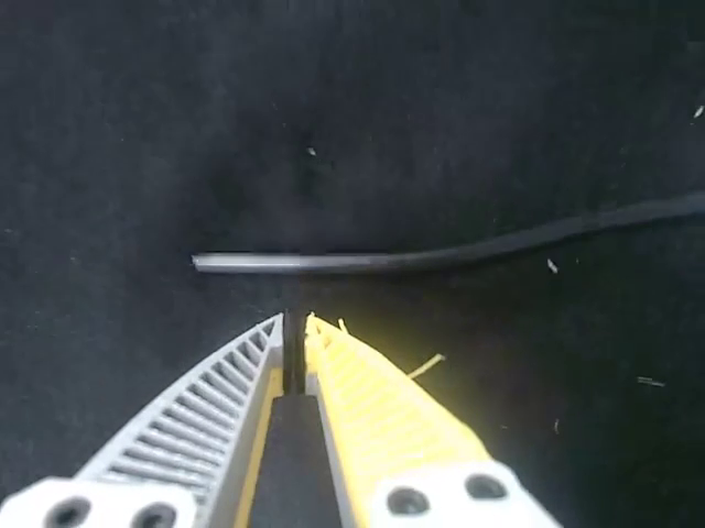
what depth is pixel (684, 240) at about 11.8 cm
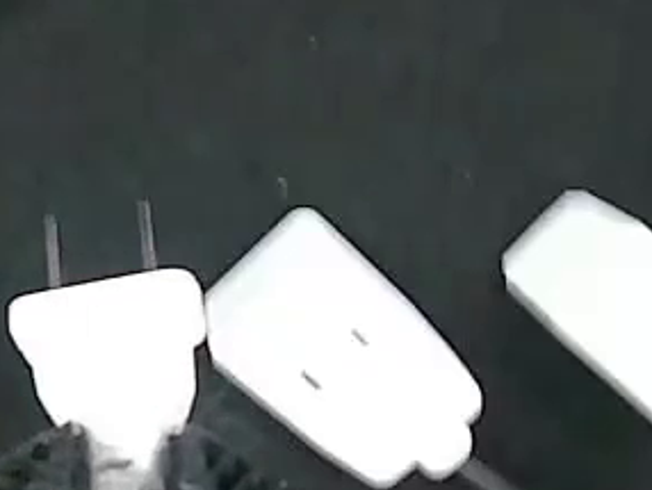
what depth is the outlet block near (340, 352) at about 18.6 cm
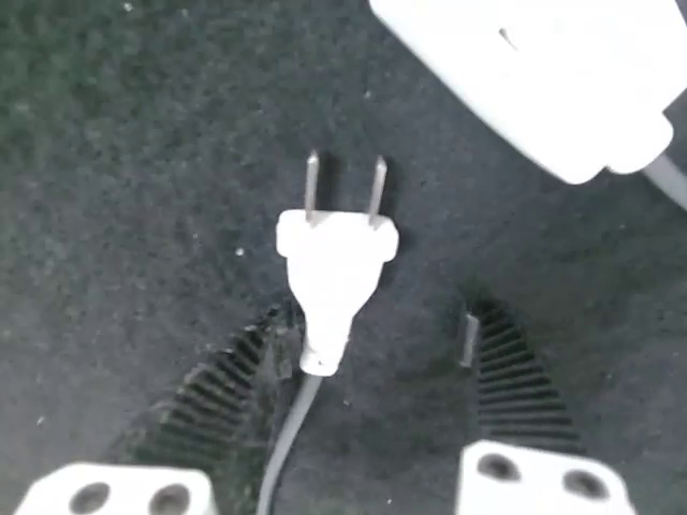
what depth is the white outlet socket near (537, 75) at about 7.6 cm
